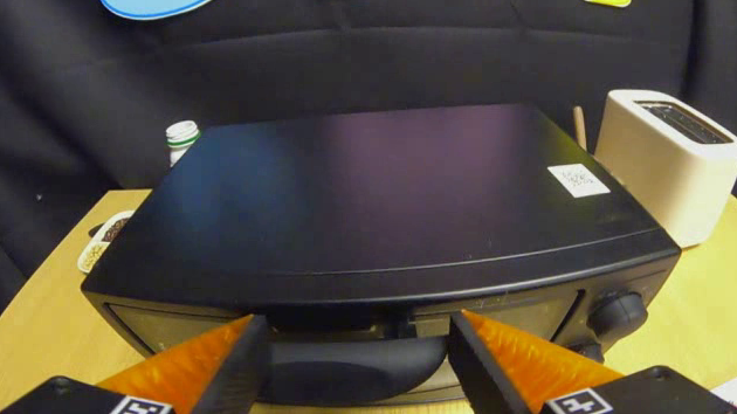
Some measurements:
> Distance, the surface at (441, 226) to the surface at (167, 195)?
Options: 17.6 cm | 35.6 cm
17.6 cm
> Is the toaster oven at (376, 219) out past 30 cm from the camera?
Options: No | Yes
No
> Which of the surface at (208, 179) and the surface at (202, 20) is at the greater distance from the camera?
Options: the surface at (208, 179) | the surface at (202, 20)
the surface at (202, 20)
